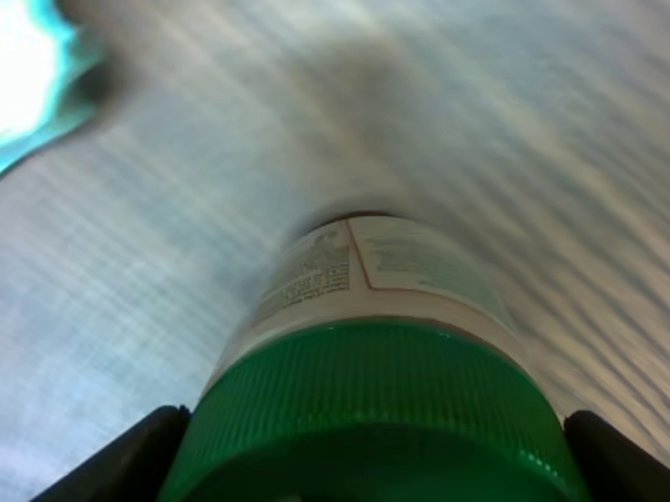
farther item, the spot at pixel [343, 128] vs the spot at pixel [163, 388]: the spot at pixel [163, 388]
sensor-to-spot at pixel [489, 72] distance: 5 inches
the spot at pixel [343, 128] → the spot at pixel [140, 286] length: 3 inches
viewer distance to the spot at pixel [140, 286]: 6 inches
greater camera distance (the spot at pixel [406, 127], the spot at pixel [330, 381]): the spot at pixel [406, 127]
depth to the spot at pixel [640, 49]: 5 inches
